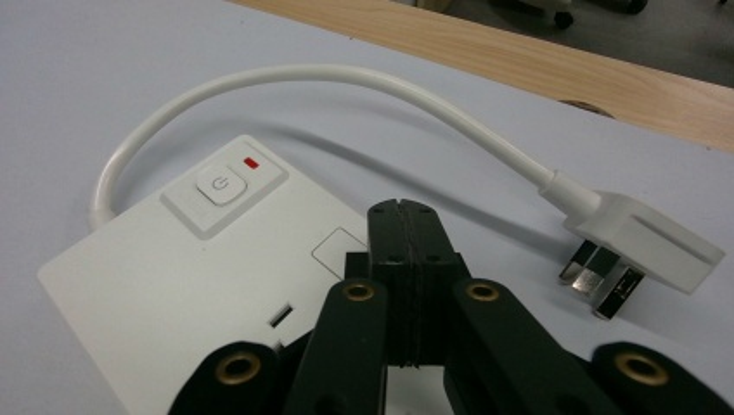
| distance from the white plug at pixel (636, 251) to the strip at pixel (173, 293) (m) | 0.139 |
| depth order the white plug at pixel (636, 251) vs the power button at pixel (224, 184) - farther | power button |
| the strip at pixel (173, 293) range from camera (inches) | 4.4 |
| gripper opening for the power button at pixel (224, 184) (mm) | 13 |
